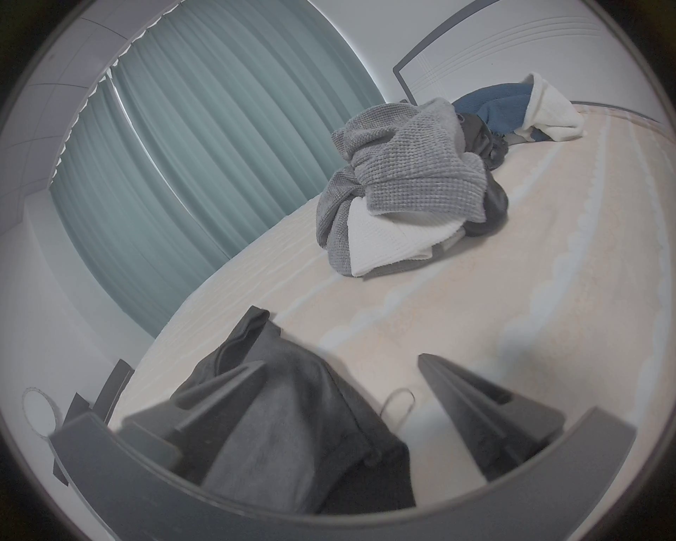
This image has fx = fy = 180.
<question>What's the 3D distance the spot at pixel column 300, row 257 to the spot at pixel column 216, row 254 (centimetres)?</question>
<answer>I'd say 149.1 cm.</answer>
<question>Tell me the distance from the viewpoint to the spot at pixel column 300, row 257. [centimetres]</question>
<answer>Somewhere near 30.8 cm.</answer>
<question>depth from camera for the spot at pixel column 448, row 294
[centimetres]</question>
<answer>10.4 cm.</answer>
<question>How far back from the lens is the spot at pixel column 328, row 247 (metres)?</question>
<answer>Approximately 0.215 m.</answer>
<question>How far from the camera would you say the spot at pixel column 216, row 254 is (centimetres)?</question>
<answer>141.2 cm from the camera.</answer>
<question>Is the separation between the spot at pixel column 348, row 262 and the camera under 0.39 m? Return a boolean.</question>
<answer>true</answer>
